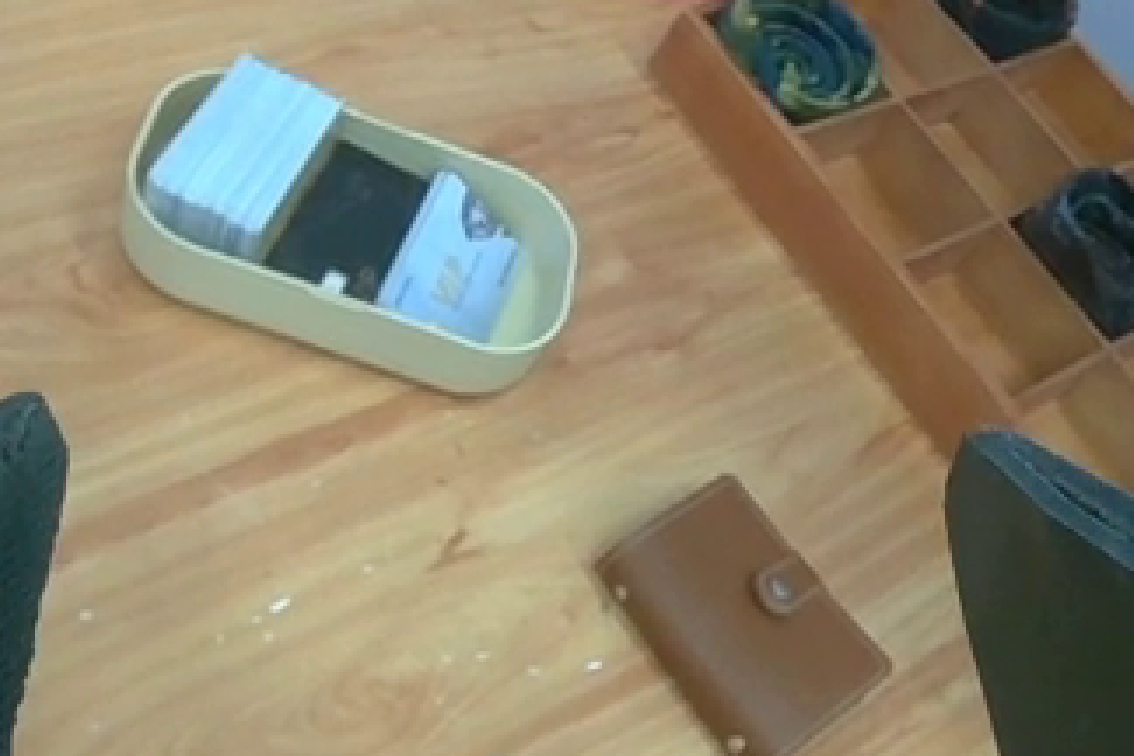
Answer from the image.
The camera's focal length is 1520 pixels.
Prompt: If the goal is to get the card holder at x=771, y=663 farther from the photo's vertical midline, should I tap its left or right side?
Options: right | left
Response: left

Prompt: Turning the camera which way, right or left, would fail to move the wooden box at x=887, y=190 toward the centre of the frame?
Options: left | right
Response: left

